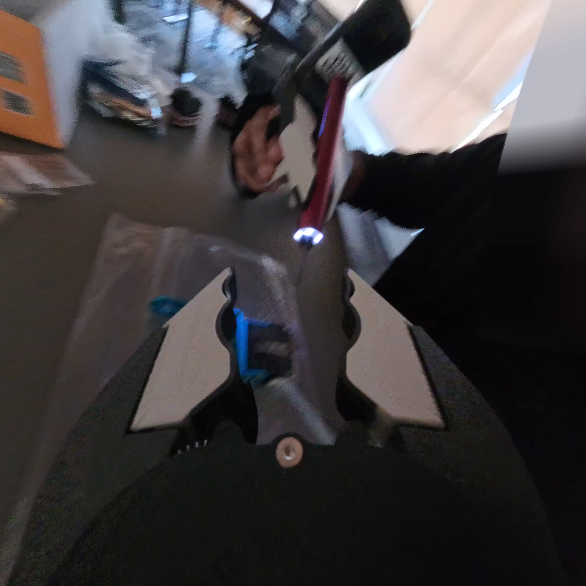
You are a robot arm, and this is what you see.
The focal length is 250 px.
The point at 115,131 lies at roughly 27.8 centimetres from the camera.
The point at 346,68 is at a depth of 22.8 centimetres.
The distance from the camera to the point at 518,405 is 20.6 centimetres.
